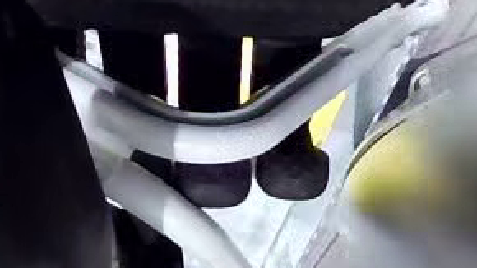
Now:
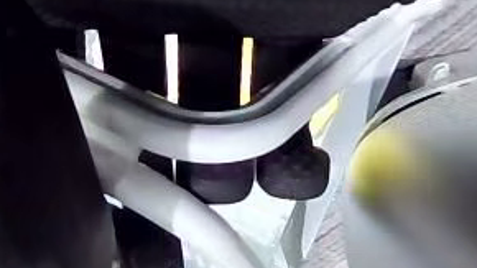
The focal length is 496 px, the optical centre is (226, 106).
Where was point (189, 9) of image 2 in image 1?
on the gripper
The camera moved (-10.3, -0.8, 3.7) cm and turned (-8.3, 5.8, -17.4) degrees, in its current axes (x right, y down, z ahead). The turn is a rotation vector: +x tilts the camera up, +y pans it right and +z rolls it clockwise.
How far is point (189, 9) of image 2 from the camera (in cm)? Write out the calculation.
Match in image 1: it moves with the camera, so can't triangulate
Depth ~ 6.2 cm
